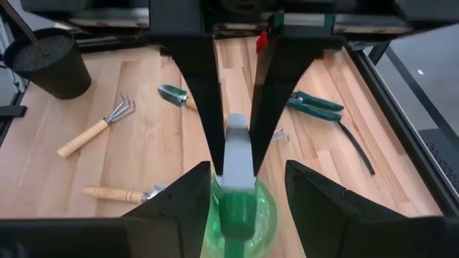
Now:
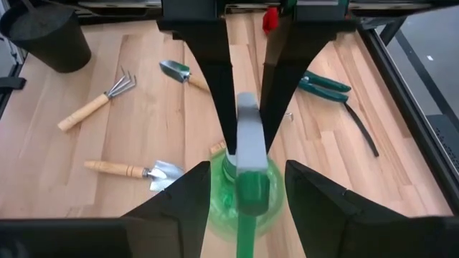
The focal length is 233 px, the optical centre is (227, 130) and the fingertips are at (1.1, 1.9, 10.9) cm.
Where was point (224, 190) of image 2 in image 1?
[213, 216]
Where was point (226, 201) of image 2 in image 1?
[215, 228]
